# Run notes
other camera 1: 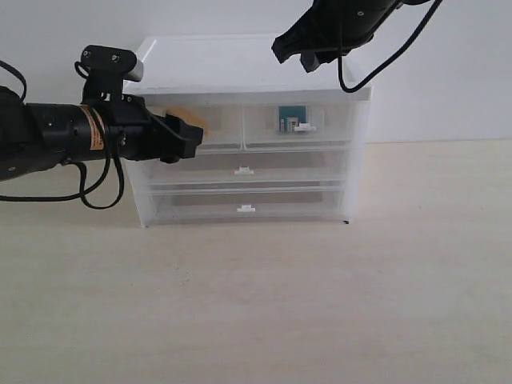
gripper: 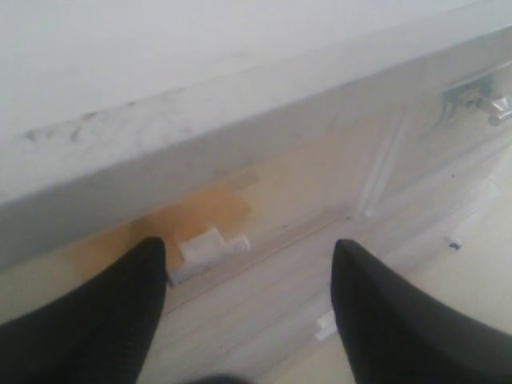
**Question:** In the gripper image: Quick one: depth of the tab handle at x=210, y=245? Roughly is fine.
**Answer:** About 13 centimetres.

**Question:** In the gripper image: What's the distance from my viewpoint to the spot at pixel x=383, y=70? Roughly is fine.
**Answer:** About 11 centimetres.

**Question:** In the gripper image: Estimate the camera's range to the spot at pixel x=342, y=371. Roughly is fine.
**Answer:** About 28 centimetres.

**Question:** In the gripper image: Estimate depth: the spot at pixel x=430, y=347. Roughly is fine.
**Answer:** About 6 centimetres.

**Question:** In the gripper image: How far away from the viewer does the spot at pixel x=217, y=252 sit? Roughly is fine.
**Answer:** About 13 centimetres.

